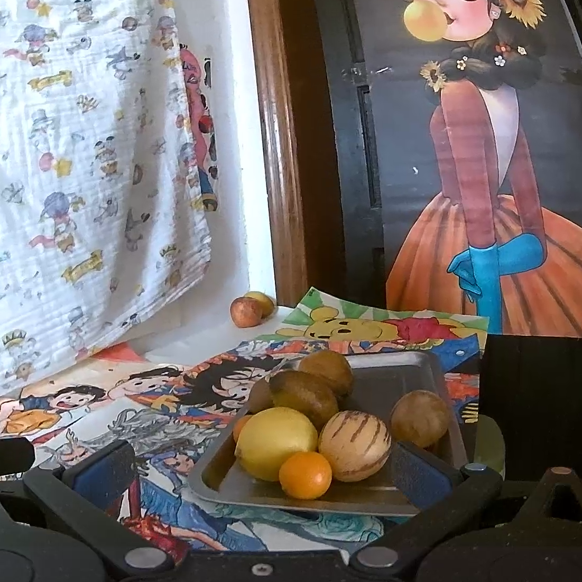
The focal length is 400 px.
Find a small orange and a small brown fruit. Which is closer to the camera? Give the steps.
Small orange: at (306, 474), depth ≈ 24.3 cm
Small brown fruit: at (421, 417), depth ≈ 27.9 cm
Compare the depths: 24.3 < 27.9
Closer: small orange
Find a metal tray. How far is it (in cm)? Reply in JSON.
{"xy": [382, 376], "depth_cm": 44.3}
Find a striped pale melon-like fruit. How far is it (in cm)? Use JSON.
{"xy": [356, 441], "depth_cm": 25.5}
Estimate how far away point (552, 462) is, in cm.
86.7
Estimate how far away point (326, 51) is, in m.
0.806
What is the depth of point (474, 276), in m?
0.840
